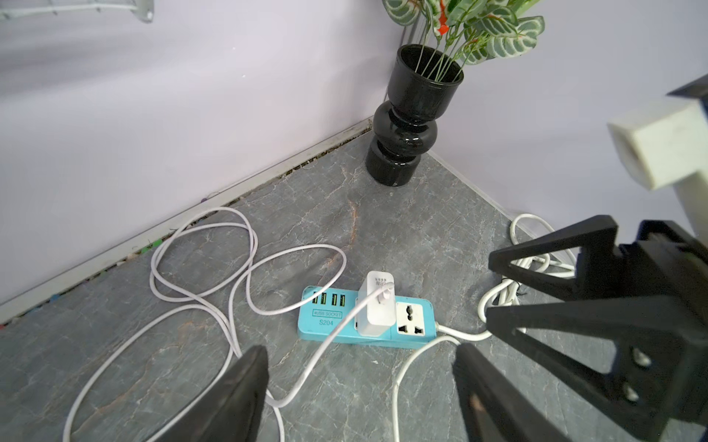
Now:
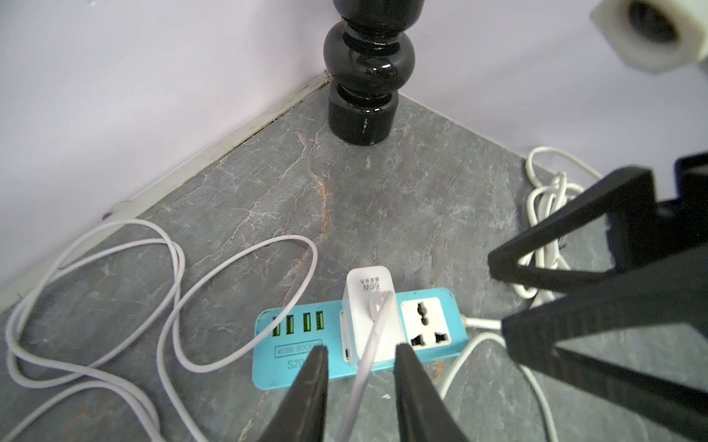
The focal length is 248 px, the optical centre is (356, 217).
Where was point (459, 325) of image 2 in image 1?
[432, 326]
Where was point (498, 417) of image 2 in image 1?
[447, 394]
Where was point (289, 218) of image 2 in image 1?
[328, 229]
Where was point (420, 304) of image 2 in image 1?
[409, 306]
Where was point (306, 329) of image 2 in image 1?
[333, 304]
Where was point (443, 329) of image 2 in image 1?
[421, 325]
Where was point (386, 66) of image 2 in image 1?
[415, 139]
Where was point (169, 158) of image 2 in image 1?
[251, 168]
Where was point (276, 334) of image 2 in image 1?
[314, 302]
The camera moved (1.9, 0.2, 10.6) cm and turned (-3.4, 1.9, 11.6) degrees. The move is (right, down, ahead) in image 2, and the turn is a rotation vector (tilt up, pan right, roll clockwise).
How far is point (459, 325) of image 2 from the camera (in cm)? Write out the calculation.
Match in image 1: (432, 326)
Lens distortion: small, but non-square pixels can throw off triangulation
Estimated depth: about 20.0 cm
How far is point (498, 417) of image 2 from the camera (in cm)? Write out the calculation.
Match in image 1: (447, 394)
Lens distortion: small, but non-square pixels can throw off triangulation
Estimated depth: about 19.7 cm
